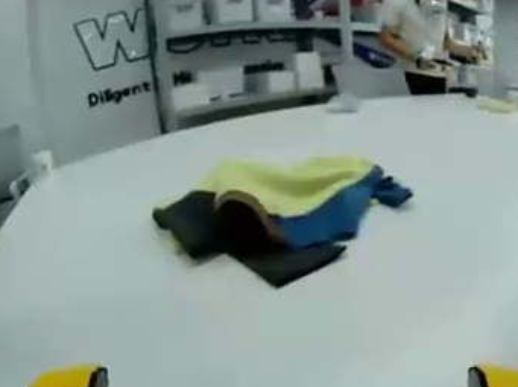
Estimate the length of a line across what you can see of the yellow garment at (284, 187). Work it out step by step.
Physical size ≈ 19.0 cm
Endpoints: (202, 190), (348, 185)
Apparent size = √((348 − 202)² + (190 − 185)²) = 146 px
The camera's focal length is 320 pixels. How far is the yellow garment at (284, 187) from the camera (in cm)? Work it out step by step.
Depth = focal length × physical size / apparent size = 320 × 19.0 / 146 = 41.6 cm
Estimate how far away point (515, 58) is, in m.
3.566
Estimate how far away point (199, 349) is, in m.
0.230
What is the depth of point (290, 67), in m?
2.421
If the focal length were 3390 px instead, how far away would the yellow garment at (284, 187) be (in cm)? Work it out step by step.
Depth = focal length × physical size / apparent size = 3390 × 19.0 / 146 = 441.2 cm
